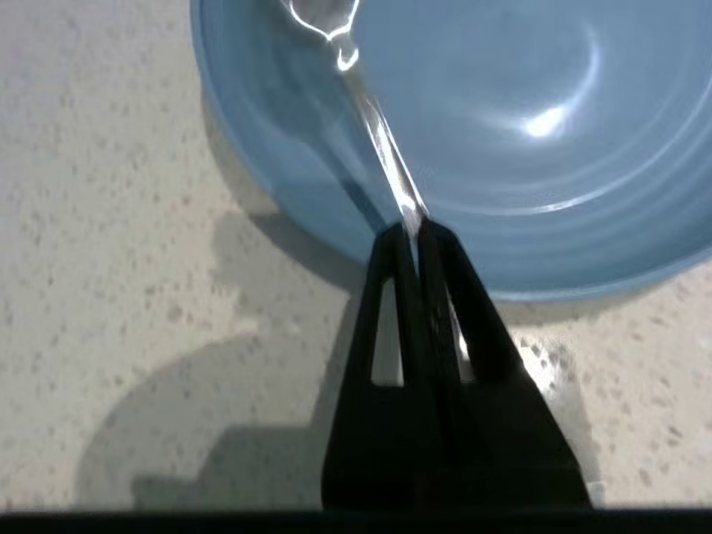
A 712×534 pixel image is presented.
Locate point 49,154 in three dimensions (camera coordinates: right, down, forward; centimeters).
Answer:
(-12.0, -4.4, 18.9)

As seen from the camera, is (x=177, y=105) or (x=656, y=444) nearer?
(x=656, y=444)

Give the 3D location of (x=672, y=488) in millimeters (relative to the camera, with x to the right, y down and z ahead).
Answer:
(90, 63, 131)

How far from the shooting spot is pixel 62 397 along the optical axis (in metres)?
0.158

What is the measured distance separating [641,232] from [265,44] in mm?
138

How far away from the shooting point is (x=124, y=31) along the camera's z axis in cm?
20.3

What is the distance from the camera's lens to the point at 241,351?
6.13 inches

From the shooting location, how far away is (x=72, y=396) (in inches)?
6.21

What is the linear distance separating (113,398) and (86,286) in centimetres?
4.2

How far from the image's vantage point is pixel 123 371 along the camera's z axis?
15.8 cm

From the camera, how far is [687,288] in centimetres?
14.8

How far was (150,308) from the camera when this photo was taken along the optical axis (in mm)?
164

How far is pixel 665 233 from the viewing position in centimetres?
13.8

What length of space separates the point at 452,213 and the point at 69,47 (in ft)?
0.581

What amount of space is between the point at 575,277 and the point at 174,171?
0.143m
